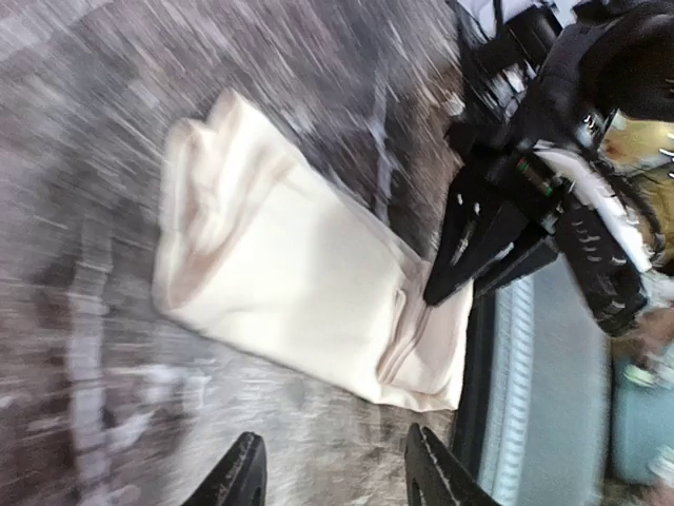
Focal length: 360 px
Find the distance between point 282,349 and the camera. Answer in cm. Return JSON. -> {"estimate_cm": 17.0}
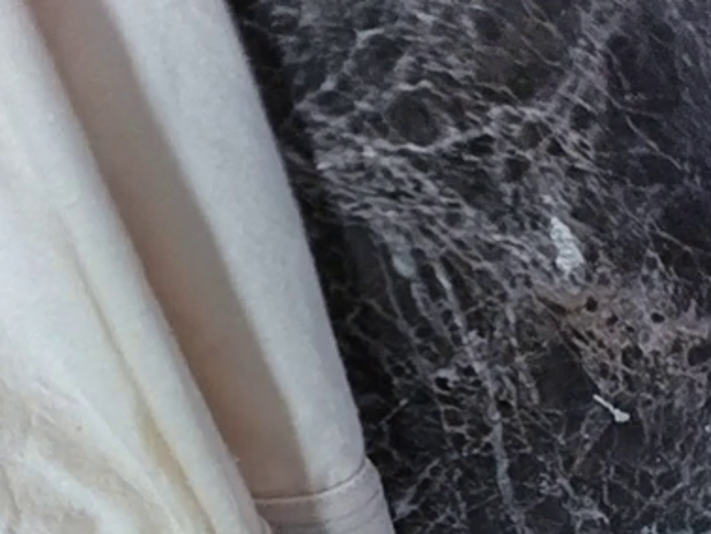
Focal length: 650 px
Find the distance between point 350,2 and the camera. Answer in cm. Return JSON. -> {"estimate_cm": 8.7}
